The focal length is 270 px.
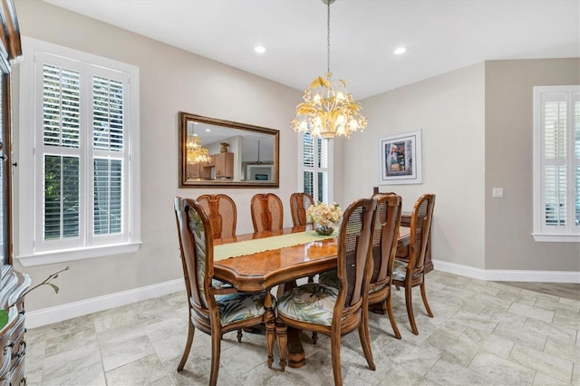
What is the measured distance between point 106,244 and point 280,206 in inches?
70.5

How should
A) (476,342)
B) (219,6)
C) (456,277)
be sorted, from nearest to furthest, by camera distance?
(476,342) < (219,6) < (456,277)

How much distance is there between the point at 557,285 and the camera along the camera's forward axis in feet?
10.7

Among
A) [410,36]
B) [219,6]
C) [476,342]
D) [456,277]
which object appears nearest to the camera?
[476,342]

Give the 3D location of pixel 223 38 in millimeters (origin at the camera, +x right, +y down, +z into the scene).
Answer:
(-723, -1677, 2965)

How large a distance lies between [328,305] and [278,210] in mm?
1625

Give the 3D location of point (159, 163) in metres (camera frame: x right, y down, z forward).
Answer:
(-1.45, -0.33, 3.02)

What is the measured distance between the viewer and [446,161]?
388cm

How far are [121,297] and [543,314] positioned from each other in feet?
13.2

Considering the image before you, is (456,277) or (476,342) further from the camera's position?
(456,277)

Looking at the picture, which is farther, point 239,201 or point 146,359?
point 239,201

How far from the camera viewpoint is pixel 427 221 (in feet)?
7.54

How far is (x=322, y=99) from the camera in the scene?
2.56m

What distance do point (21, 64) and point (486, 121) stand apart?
489cm

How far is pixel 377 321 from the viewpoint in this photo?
239 cm

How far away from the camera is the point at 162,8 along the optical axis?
8.09 feet

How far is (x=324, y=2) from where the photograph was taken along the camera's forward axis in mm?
2365

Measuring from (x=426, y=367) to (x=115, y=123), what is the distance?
3.35 meters

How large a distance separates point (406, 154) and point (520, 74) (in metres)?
1.65

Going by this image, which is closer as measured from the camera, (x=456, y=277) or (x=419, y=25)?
(x=419, y=25)

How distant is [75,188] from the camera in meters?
2.51

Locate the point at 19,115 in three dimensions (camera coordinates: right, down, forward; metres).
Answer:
(-2.21, -0.63, 2.23)

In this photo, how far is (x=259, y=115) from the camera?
3943 millimetres
